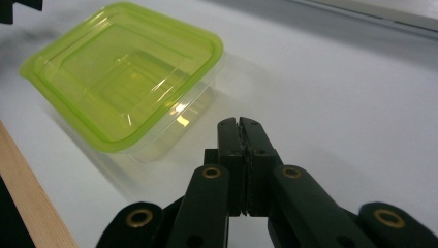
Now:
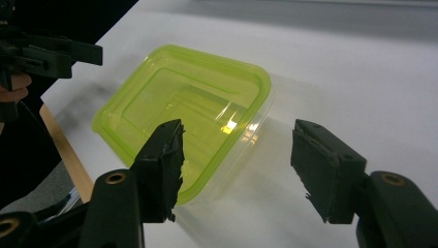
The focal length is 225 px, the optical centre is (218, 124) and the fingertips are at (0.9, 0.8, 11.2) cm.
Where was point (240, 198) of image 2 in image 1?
[178, 160]
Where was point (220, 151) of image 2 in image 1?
[157, 112]
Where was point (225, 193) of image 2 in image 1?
[165, 156]
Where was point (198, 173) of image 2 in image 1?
[135, 131]
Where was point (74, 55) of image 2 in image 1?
out of view
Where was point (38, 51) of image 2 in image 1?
out of view
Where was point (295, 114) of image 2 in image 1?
[242, 90]
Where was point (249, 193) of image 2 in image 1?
[188, 156]
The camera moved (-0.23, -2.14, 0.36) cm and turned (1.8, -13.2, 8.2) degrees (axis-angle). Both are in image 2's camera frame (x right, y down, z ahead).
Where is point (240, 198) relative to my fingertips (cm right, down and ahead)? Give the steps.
Match in image 1: (178, 160)
Lens distortion: small
With the camera's turn undone = (178, 160) rotated by (-1.8, 13.2, -8.2) degrees = (236, 168)
Shift in y = 168 - 198 = -30 px
Pixels from centre = 168 - 124 = 44 px
Depth = (focal length × move down - pixels from centre × move ahead) / shift = (225 × (-2.14) - 44 × 0.36) / (-30) = (-481.5 - 15.84) / (-30) = -497.34 / (-30) = 16.6 cm
Right of the camera = (x - centre x) × depth / focal length = (240 - 218) × 16.6 / 225 = 1.6 cm
Down from the camera = (y - centre y) × depth / focal length = (198 - 124) × 16.6 / 225 = 5.5 cm
From the fingertips = (right, down, depth) - fingertips = (1.6, 5.5, 16.6) - (0.9, 0.8, 11.2) = (0.7, 4.7, 5.4) cm
Between the fingers? no
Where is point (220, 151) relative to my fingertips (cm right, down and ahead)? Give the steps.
Match in image 1: (157, 112)
Lens distortion: small
With the camera's turn undone = (157, 112) rotated by (-1.8, 13.2, -8.2) degrees = (210, 124)
Shift in y = 124 - 151 = -27 px
Pixels from centre = 124 - 124 = 0 px
Depth = (focal length × move down - pixels from centre × move ahead) / shift = (225 × (-2.14) - 0 × 0.36) / (-27) = (-481.5 - 0) / (-27) = -481.5 / (-27) = 17.8 cm
Right of the camera = (x - centre x) × depth / focal length = (220 - 218) × 17.8 / 225 = 0.2 cm
Down from the camera = (y - centre y) × depth / focal length = (151 - 124) × 17.8 / 225 = 2.1 cm
From the fingertips = (right, down, depth) - fingertips = (0.2, 2.1, 17.8) - (0.9, 0.8, 11.2) = (-0.7, 1.3, 6.6) cm
Between the fingers? no
